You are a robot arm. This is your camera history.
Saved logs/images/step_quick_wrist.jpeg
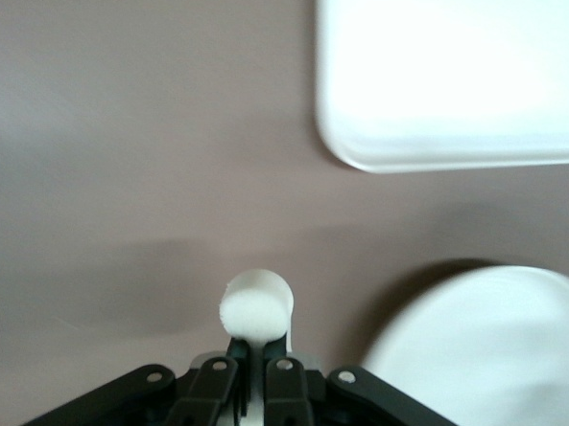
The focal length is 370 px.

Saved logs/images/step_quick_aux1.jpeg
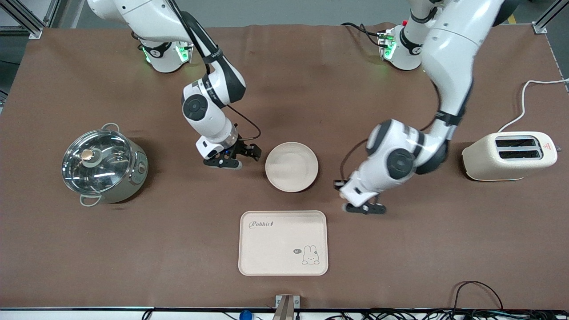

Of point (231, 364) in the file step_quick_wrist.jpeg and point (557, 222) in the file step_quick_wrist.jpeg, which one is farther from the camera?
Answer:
Point (557, 222) in the file step_quick_wrist.jpeg
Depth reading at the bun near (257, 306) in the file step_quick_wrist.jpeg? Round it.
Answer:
13 centimeters
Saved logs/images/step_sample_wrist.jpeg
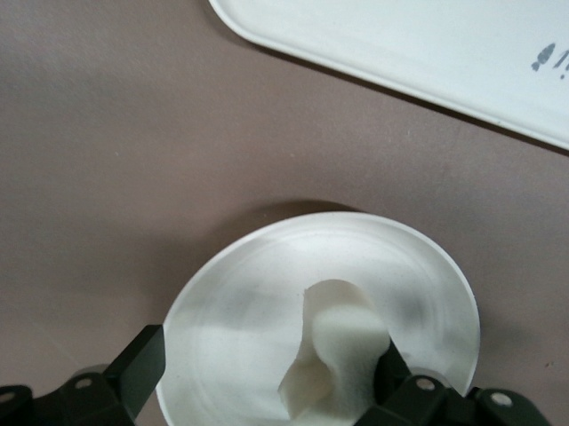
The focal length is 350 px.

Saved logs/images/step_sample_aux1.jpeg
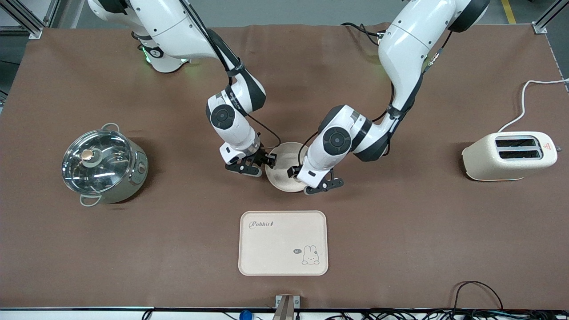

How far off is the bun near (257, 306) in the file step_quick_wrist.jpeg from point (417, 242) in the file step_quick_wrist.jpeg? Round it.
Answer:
16 centimeters
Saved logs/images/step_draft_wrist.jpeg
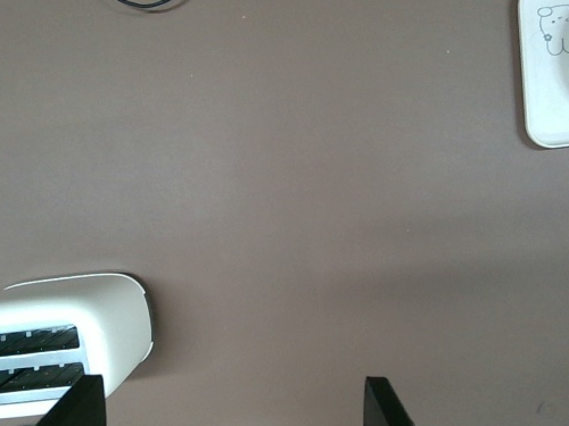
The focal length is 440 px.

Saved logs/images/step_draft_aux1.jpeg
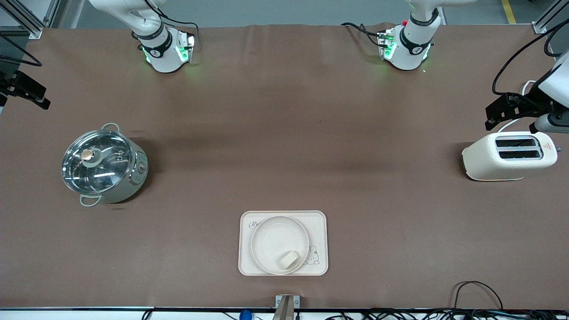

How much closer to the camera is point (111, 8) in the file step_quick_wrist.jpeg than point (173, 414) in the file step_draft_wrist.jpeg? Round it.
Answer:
42 centimeters
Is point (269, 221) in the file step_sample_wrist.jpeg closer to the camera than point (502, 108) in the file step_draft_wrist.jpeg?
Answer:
Yep
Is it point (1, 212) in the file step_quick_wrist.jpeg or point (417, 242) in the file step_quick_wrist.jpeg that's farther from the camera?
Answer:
Point (417, 242) in the file step_quick_wrist.jpeg
